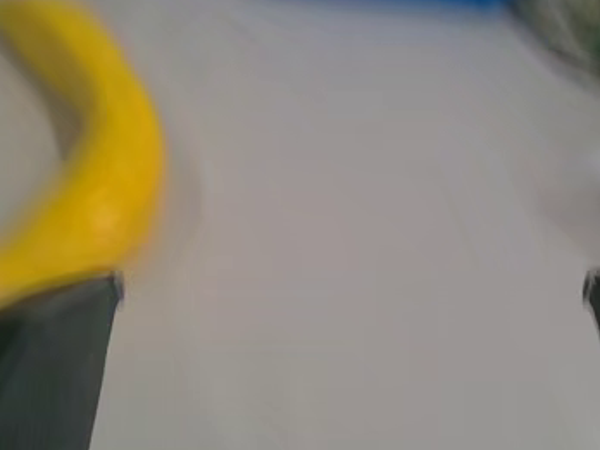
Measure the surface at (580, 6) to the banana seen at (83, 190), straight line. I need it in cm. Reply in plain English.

The banana seen at (83, 190) lies at a distance from the surface at (580, 6) of about 49.5 centimetres.

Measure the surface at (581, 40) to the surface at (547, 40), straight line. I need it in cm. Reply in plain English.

The surface at (547, 40) lies at a distance from the surface at (581, 40) of about 2.7 centimetres.

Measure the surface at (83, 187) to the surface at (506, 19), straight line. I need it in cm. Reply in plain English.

The surface at (506, 19) lies at a distance from the surface at (83, 187) of about 47.3 centimetres.

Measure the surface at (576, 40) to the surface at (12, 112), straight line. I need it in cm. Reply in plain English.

The surface at (12, 112) lies at a distance from the surface at (576, 40) of about 45.3 centimetres.

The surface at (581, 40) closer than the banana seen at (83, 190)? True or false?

False

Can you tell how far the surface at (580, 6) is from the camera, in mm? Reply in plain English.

The distance between the lens and the surface at (580, 6) is 559 millimetres.

